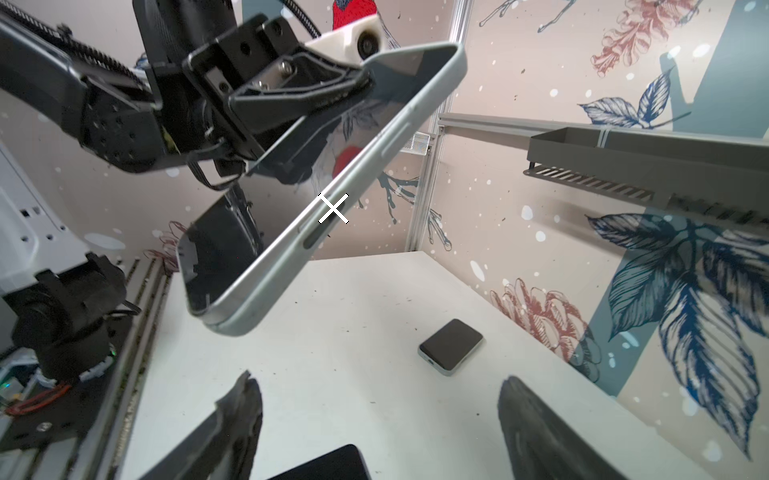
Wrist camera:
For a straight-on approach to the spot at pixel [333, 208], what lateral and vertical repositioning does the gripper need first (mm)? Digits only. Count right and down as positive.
-17, -51
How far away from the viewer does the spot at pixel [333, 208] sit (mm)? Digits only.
99
